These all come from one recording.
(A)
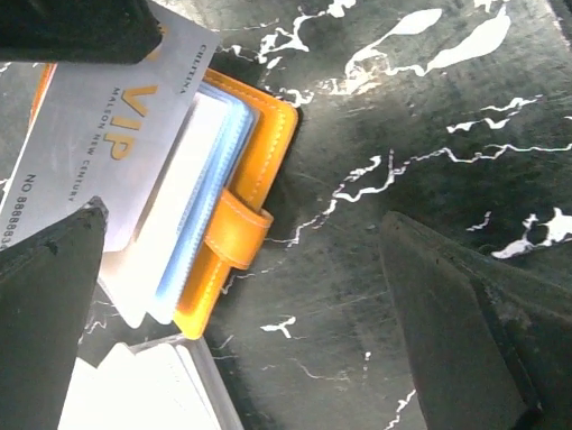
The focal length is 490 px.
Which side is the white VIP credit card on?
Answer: left
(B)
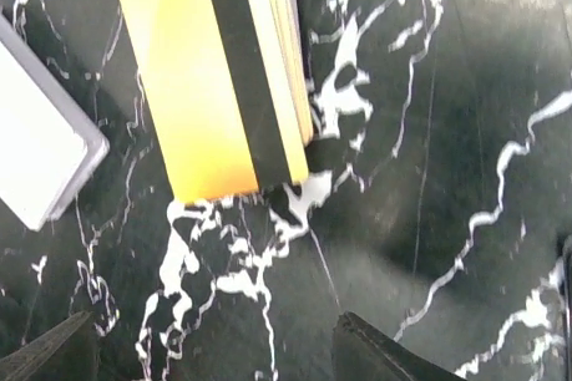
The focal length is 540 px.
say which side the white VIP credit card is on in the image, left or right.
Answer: left
